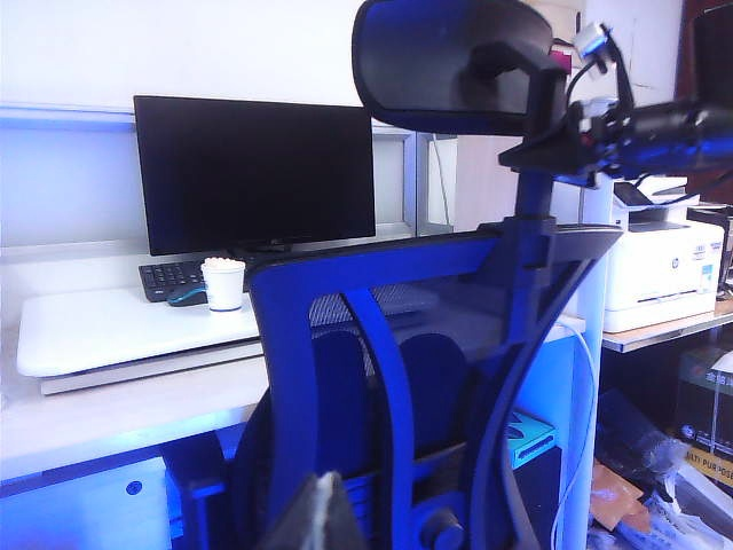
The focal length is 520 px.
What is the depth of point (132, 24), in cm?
112.9
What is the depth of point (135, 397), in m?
0.746
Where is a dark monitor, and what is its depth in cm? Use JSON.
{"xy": [251, 172], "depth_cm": 120.5}
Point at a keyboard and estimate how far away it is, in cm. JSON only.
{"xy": [172, 277], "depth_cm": 110.8}
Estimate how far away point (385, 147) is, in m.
1.490
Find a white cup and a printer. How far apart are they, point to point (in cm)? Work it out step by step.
White cup: at (223, 284), depth ≈ 93.1 cm
Printer: at (664, 269), depth ≈ 126.6 cm
Difference across the image ≈ 97.2 cm
Depth difference = 126.6 - 93.1 = 33.5 cm
Straight-line distance = √(difference across the image² + depth difference²) = √(97.2² + 33.5²) = 102.8 cm
